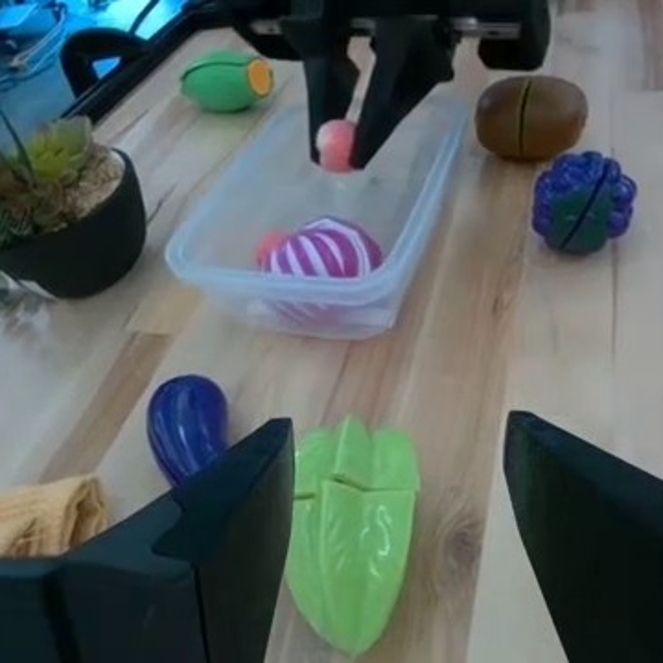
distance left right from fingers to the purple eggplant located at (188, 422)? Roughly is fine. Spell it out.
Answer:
Left by seven centimetres.
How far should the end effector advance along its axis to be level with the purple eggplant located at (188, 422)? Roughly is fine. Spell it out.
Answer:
Twelve centimetres.
